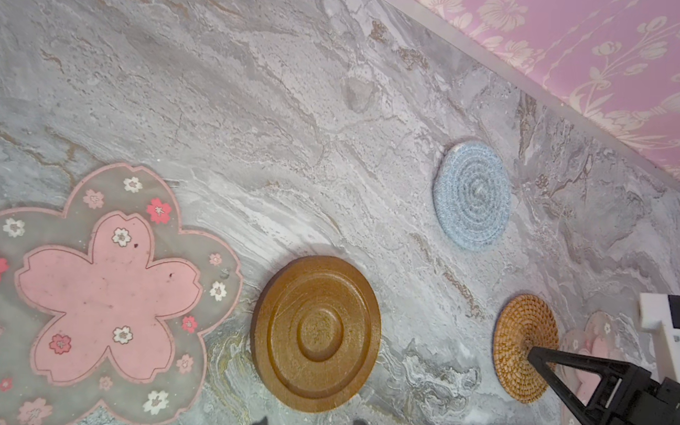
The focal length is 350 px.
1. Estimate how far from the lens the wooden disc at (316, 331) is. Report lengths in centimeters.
Roughly 26.9 centimeters
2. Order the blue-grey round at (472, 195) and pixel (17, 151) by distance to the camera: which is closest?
Pixel (17, 151)
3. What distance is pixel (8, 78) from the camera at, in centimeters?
Roughly 19.1 centimeters
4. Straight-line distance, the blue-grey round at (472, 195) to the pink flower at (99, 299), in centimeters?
Roughly 33.4 centimeters
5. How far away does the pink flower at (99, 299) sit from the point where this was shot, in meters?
Roughly 0.199 meters
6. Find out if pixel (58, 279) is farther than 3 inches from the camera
Yep
